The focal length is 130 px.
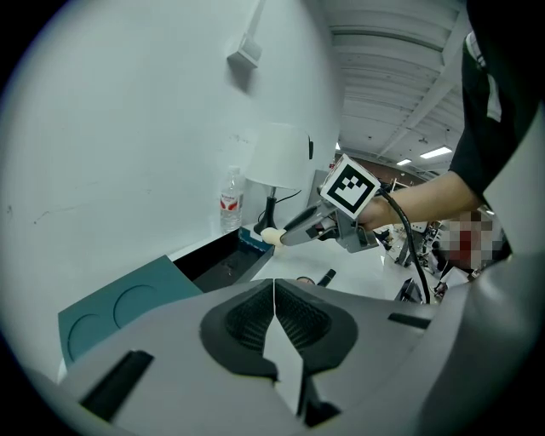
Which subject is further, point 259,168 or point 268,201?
point 268,201

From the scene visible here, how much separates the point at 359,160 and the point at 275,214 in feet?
16.841

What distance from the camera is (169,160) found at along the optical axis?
0.224 metres

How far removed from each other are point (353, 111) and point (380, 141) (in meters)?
1.699

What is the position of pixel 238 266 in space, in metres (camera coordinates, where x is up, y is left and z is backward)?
(-0.123, 0.086, -0.312)

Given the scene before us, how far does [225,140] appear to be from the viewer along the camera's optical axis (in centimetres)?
32.1

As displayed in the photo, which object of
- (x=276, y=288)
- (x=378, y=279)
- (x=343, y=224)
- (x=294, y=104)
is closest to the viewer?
(x=276, y=288)

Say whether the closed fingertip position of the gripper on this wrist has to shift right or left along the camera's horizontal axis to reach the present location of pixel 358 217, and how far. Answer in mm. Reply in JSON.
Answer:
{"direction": "right", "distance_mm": 141}

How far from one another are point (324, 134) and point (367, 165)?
4.440m

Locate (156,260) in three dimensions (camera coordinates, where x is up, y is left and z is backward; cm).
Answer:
(-7.7, 21.6, -18.7)

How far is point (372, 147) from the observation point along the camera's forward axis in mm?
3405

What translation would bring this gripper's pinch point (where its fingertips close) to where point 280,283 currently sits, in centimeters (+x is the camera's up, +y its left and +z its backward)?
(0.1, 0.1, 1.3)

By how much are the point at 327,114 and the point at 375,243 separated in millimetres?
1293

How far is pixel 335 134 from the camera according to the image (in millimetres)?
1394

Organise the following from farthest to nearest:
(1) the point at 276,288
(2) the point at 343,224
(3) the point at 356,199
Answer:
1. (2) the point at 343,224
2. (3) the point at 356,199
3. (1) the point at 276,288

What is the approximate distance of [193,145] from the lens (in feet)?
0.840

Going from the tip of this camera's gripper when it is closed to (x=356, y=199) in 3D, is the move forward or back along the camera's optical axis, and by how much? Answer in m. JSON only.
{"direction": "forward", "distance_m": 0.051}

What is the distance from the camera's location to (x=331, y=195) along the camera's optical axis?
17.1 centimetres

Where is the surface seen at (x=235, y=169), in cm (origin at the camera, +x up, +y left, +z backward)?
(13.7, 9.9, -33.2)

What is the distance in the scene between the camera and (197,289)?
16.5 centimetres

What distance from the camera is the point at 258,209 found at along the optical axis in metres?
0.570

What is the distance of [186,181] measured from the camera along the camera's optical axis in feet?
0.908

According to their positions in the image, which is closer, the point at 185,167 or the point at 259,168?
the point at 185,167

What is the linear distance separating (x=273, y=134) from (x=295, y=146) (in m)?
0.067

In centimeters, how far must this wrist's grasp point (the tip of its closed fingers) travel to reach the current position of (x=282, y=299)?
2.0

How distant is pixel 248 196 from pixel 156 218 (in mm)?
316

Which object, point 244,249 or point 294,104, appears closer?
point 244,249
